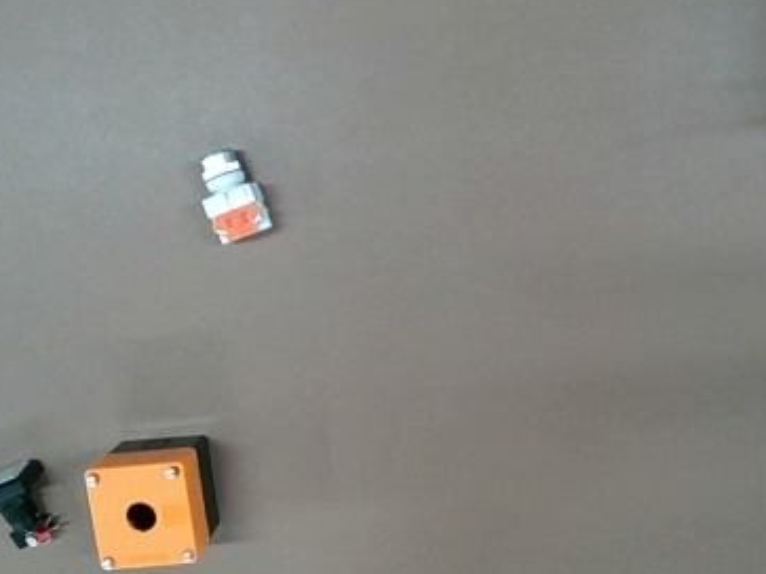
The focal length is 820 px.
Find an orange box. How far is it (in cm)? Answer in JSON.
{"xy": [152, 488], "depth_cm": 57.9}
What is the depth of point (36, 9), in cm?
57.8
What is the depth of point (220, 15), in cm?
58.0
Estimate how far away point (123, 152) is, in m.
0.597
